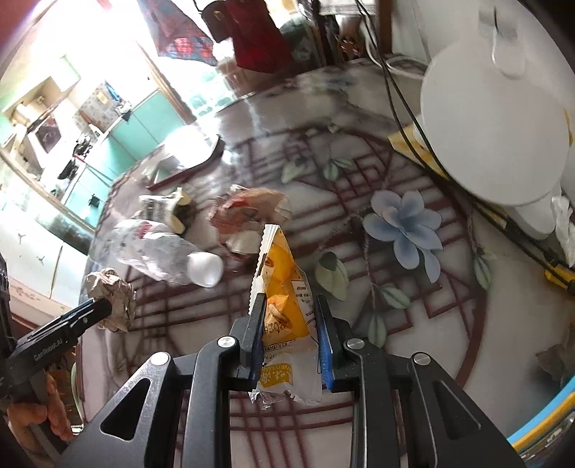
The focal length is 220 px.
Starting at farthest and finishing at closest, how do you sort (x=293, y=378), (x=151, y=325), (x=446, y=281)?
1. (x=151, y=325)
2. (x=446, y=281)
3. (x=293, y=378)

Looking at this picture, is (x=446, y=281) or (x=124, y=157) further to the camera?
(x=124, y=157)

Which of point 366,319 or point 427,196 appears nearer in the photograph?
point 366,319

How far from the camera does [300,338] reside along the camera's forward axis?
9.3 cm

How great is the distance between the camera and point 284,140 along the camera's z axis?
287 millimetres

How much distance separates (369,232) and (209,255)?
14.7cm

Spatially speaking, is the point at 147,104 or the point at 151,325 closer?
the point at 151,325

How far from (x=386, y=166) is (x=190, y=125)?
472mm

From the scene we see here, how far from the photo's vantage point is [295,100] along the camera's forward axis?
0.34m

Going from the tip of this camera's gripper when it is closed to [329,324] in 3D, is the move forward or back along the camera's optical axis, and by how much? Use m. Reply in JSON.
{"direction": "back", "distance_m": 0.042}

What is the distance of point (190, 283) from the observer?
226 millimetres

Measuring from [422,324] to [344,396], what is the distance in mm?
80

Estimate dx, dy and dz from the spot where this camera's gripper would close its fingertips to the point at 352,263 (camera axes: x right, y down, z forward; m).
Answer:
(0.052, -0.019, 0.049)

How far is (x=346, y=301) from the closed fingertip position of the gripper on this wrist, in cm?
5.9

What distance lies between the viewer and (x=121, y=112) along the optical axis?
170.6cm

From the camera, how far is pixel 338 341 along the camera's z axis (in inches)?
3.07

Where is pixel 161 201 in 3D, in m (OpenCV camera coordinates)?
(-0.162, -0.053, 0.248)

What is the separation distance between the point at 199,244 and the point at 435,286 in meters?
0.24

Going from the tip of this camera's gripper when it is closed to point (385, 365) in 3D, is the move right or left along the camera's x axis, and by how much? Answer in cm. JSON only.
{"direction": "right", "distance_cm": 3.1}

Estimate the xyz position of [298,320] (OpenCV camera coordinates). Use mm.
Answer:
(5, 35, 95)

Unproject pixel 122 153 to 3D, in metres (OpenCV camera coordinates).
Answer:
(-2.006, -1.079, 1.962)

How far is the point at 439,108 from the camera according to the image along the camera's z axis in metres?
0.15

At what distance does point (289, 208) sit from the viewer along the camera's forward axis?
0.593 feet

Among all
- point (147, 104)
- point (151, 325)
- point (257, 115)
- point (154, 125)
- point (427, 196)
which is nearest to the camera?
point (427, 196)

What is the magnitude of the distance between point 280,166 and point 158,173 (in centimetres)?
27.0

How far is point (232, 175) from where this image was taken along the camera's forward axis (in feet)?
0.94

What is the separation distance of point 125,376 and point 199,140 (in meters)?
0.43
